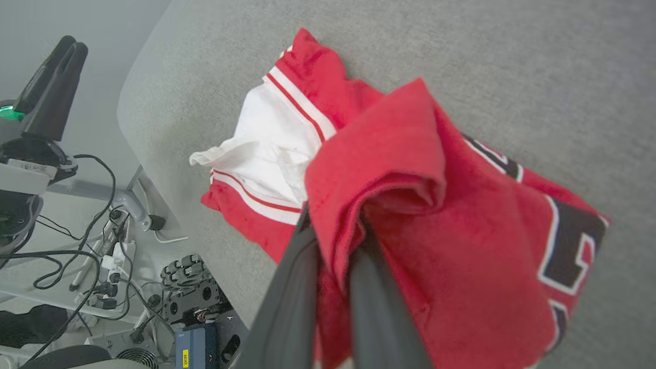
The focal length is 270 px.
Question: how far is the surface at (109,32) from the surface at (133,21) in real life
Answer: Roughly 5.5 centimetres.

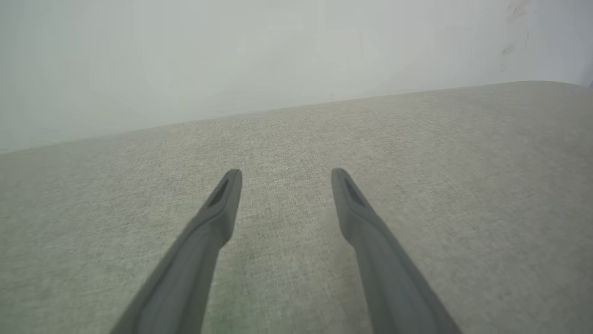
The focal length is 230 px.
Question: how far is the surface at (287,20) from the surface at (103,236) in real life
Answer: Roughly 39.7 centimetres.

